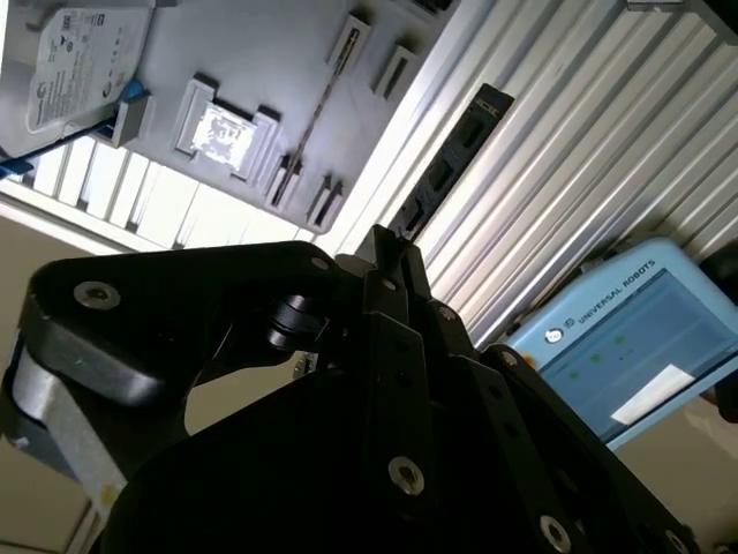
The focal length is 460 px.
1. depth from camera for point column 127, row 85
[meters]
0.297 m.
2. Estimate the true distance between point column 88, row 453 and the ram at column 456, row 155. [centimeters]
11.6 cm.
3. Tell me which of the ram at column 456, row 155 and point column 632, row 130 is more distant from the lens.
Point column 632, row 130.
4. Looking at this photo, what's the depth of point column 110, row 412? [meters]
0.067 m.
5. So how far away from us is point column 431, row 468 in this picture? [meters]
0.066 m.
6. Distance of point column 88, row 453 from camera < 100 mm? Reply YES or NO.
YES.
